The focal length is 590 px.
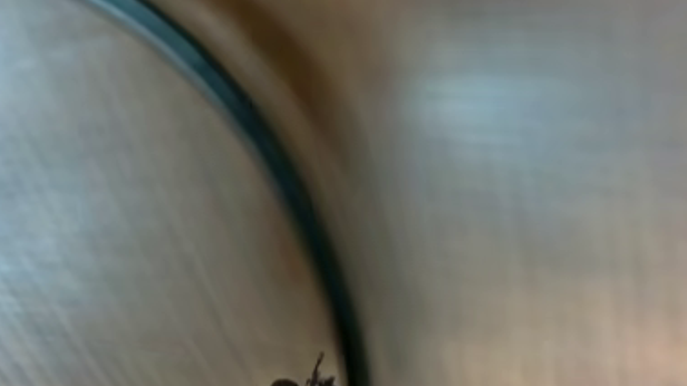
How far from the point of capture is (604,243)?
10.6cm

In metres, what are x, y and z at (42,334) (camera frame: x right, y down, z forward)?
(-0.054, 0.025, 0.102)

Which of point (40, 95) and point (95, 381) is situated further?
point (95, 381)

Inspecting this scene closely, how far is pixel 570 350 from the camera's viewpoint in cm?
11.6

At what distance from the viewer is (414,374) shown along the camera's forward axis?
11.4cm

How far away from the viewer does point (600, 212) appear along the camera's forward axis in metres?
0.104

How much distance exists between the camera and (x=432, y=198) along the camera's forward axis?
9.9cm

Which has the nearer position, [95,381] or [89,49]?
[89,49]

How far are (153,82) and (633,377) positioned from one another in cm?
10.7

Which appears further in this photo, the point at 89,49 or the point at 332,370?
the point at 332,370

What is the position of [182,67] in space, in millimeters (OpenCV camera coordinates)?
(-24, -18, 86)

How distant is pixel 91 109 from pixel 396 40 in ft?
0.153

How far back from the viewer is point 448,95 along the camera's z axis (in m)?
0.092

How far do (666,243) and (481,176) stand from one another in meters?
0.038

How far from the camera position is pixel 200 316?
4.07 inches

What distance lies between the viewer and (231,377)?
10.9cm

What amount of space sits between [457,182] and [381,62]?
0.024 m

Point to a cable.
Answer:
(272,165)
